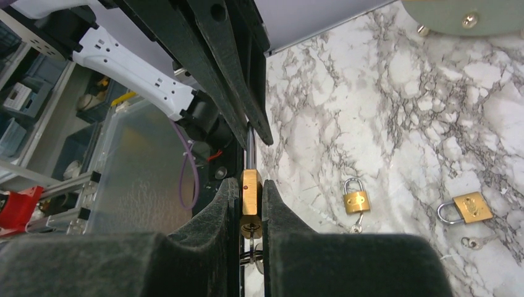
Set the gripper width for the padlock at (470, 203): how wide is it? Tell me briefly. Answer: Side to side, the width of the padlock at (470, 203) is about 3.7 centimetres.
